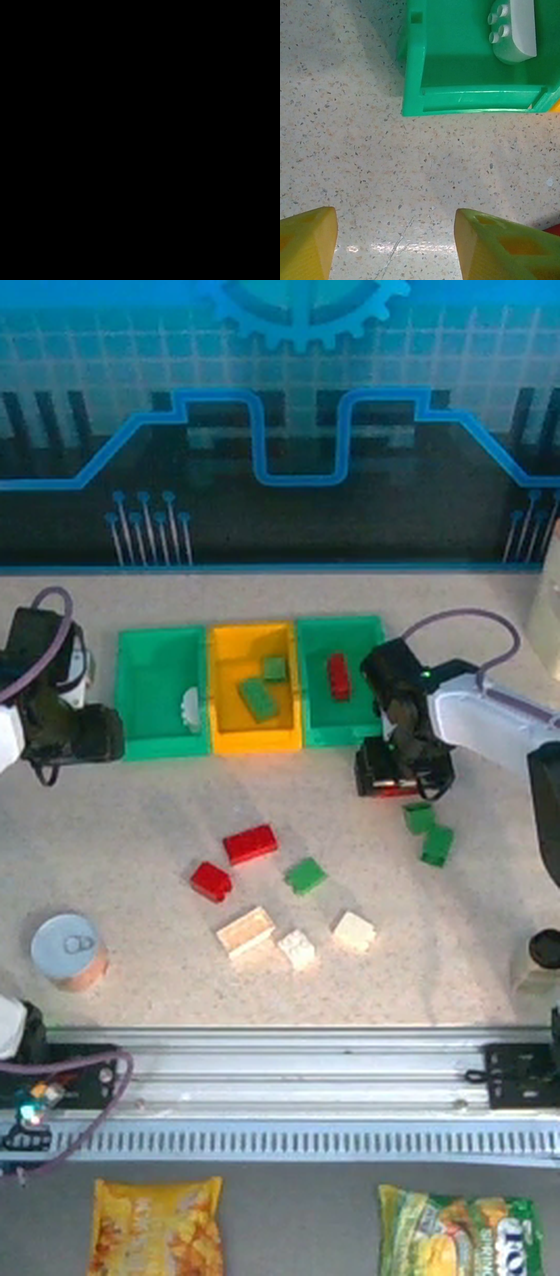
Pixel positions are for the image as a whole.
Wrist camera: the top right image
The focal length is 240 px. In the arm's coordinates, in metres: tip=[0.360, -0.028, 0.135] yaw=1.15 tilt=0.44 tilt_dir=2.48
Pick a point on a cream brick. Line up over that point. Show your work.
Cream brick: pixel (513, 25)
Where the gripper would land: (380, 165)
Offset right in the picture ≈ 0.101 m
Offset up in the picture ≈ 0.115 m
Picture right, in the arm's axes = (cos(yaw), sin(yaw)) = (cos(1.15), sin(1.15)) = (0.408, 0.913)
Picture up, in the arm's axes = (-sin(yaw), cos(yaw)) = (-0.913, 0.408)
Move = offset right · picture right + offset up · picture up = 0.101 · (0.408, 0.913) + 0.115 · (-0.913, 0.408) = (-0.064, 0.139) m
Target = tip + move = (0.360, -0.028) + (-0.064, 0.139) = (0.296, 0.111) m
Distance to move = √((-0.064)² + 0.139²) = 0.153 m
Lined up to begin with (within 0.02 m)? 0.153 ≥ 0.02, so no
